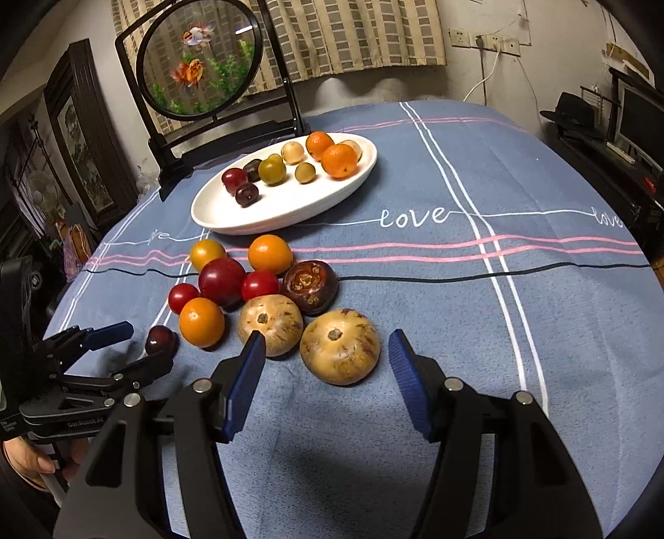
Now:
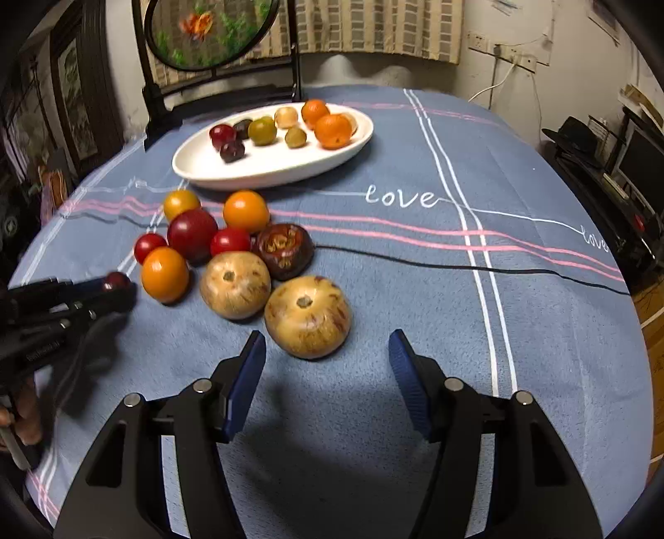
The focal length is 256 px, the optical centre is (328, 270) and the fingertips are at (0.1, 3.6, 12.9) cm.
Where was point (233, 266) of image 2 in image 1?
[265, 308]
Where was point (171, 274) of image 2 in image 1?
[208, 321]
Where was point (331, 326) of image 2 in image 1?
[362, 354]
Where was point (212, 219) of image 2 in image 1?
[238, 265]
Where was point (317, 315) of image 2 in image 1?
[347, 345]
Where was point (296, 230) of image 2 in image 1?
[319, 266]
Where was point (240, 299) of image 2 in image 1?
[276, 338]
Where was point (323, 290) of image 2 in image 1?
[350, 322]
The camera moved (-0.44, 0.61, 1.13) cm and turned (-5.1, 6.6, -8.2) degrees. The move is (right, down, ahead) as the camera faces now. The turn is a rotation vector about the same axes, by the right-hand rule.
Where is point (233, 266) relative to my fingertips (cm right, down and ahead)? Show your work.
Match in image 1: (265, 308)
Lens distortion: small
Corrected for the turn = (265, 308) rotated by (5.1, -6.6, 8.2) degrees = (230, 274)
Disparity in y = 274 − 266 = 8 px, too small to triangulate
Depth by eye ≈ 14.6 cm
Right of the camera ≈ -5.8 cm
Down from the camera ≈ -0.3 cm
From the fingertips = (right, down, depth) − fingertips = (-5.8, -0.3, 14.6) − (0.1, 3.6, 12.9) = (-5.9, -3.9, 1.7) cm
Would the fingertips close on that exact spot? no
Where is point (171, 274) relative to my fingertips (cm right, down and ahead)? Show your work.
Match in image 1: (208, 321)
Lens distortion: too large to triangulate
Depth by eye ≈ 14.8 cm
Right of the camera ≈ -10.5 cm
Down from the camera ≈ 0.2 cm
From the fingertips = (right, down, depth) − fingertips = (-10.5, 0.2, 14.8) − (0.1, 3.6, 12.9) = (-10.6, -3.4, 1.9) cm
Would the fingertips close on that exact spot? no
